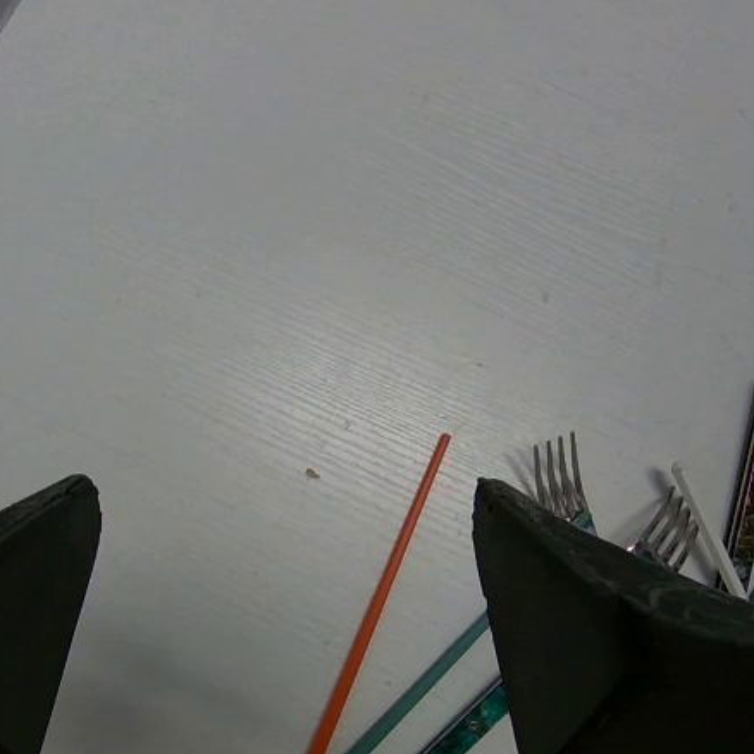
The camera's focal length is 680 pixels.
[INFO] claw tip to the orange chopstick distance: 19.7 cm.
